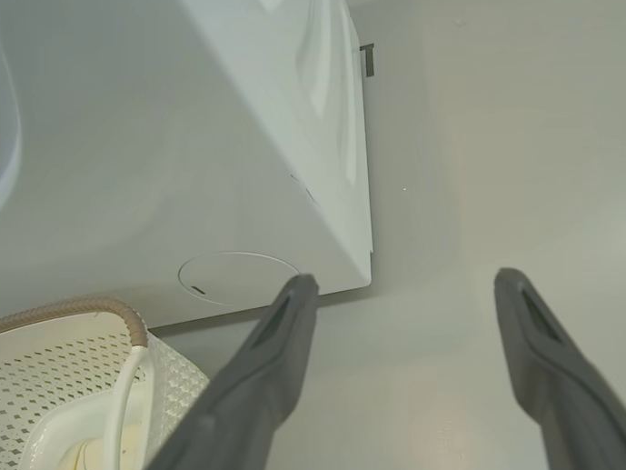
(1) Work out how far the surface at (24,383) is from the camera's viewpoint.
a: 0.510 m b: 2.312 m c: 1.086 m d: 4.924 m
Solution: a
(2) Which is nearer to the camera, would you say: the surface at (338,192) or the surface at (44,398)?
a: the surface at (44,398) b: the surface at (338,192)
Solution: b
(3) Distance from camera: which is greater, the surface at (546,353) or the surface at (140,382)?
a: the surface at (140,382) b: the surface at (546,353)
Solution: a
(4) Tell me how far into the scene the surface at (352,459) sits, measured from the camera.
a: 0.194 m b: 0.394 m
Solution: b
(5) I need to know: is the surface at (601,55) over 1 m from the camera?
a: No b: Yes
Solution: a
(6) Distance between the surface at (140,382) and the surface at (338,192) please
a: 0.144 m b: 0.218 m c: 0.330 m
Solution: b
